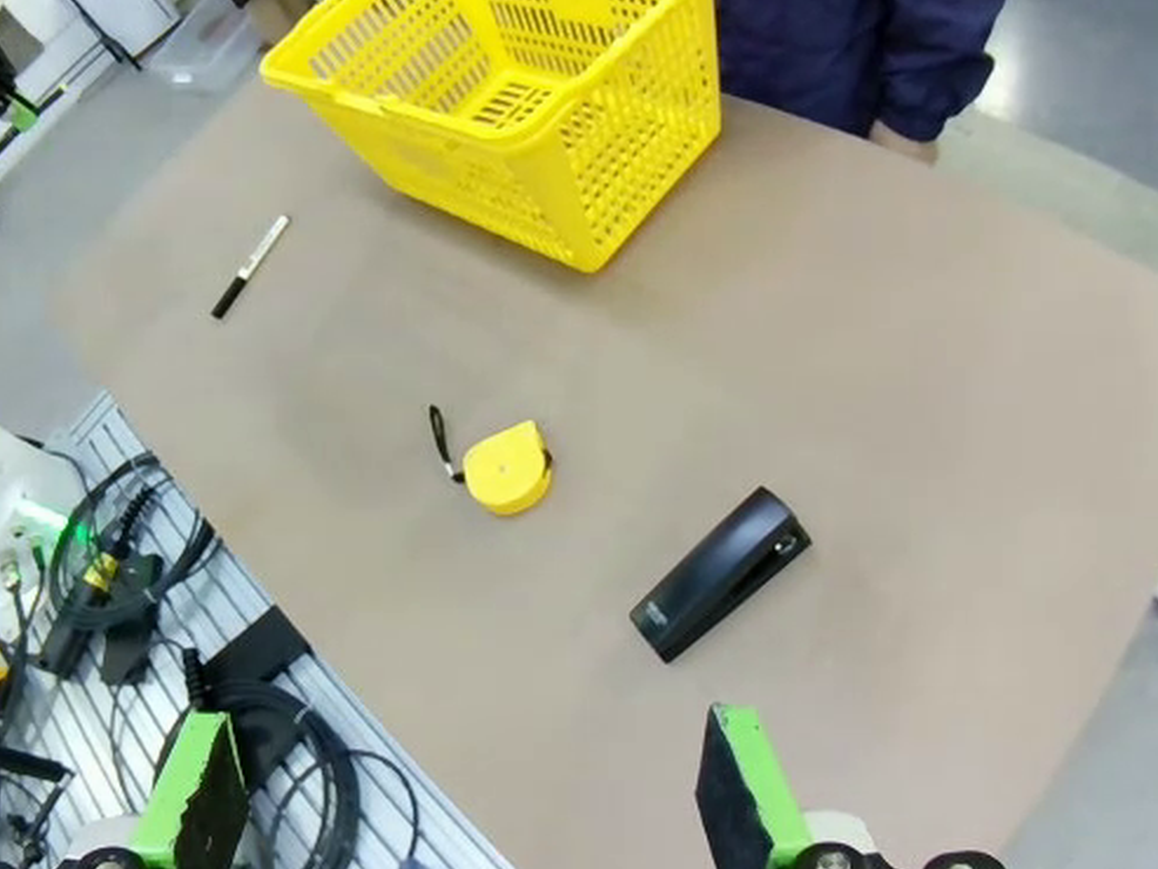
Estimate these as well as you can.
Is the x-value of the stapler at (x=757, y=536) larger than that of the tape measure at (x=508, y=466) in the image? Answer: yes
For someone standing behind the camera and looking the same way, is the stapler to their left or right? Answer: right
